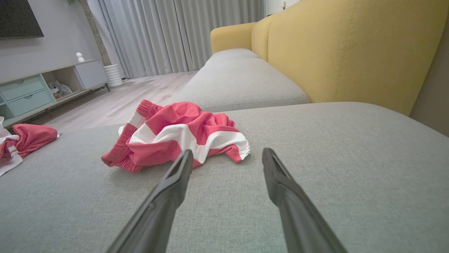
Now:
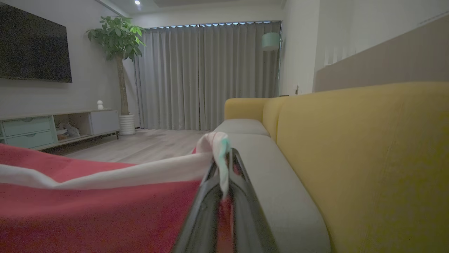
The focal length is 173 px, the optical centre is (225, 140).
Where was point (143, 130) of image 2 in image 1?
[130, 79]
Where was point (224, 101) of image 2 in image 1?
[208, 34]
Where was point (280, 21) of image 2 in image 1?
out of view
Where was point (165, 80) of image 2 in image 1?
[139, 19]
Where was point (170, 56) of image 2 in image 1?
out of view
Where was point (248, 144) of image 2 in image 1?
[242, 64]
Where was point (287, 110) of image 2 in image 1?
[276, 25]
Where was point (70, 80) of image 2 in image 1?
[41, 34]
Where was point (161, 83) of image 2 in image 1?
[135, 23]
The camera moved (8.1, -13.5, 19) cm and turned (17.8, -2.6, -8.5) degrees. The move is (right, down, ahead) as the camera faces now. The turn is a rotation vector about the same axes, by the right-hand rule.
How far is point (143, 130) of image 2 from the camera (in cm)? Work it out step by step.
Match in image 1: (130, 79)
Lens distortion: small
With the camera's turn undone = (130, 79) rotated by (-17.8, 2.6, 8.5) degrees = (151, 124)
Parallax in x = 151 - 143 = 8 px, too small to triangulate
Depth by eye: about 360.2 cm
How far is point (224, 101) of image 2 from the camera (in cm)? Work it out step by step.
Match in image 1: (208, 34)
Lens distortion: small
With the camera's turn undone = (208, 34) rotated by (-17.8, 2.6, 8.5) degrees = (228, 97)
Parallax in x = 228 - 224 = 4 px, too small to triangulate
Depth by eye: about 349.8 cm
